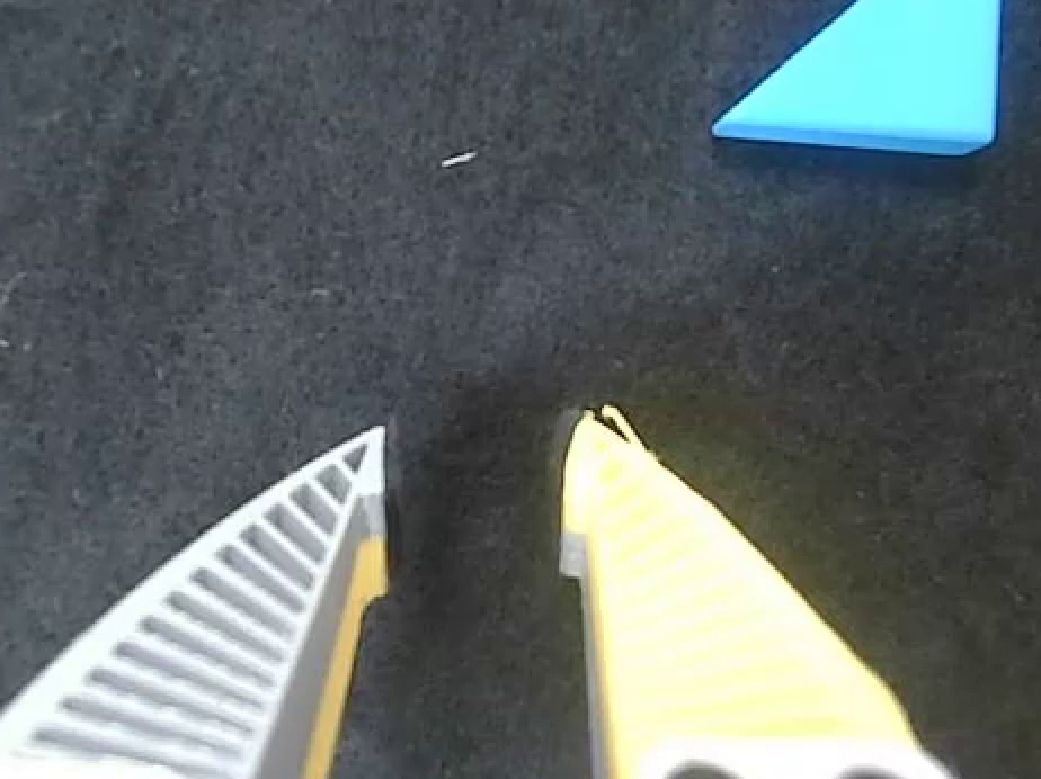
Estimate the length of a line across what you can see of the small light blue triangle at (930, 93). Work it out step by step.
True span ≈ 2.4 cm
Edges: (853, 3), (980, 150)
Span in the image = √((980 - 853)² + (150 - 3)²) = 194 px
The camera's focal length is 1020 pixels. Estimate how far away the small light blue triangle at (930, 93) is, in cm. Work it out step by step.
Depth = focal length × true span / span in the image = 1020 × 2.4 / 194 = 12.6 cm
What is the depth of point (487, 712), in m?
0.14
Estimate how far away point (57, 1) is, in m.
0.13
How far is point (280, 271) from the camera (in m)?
0.13
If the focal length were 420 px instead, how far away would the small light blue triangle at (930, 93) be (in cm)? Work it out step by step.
Depth = focal length × true span / span in the image = 420 × 2.4 / 194 = 5.2 cm
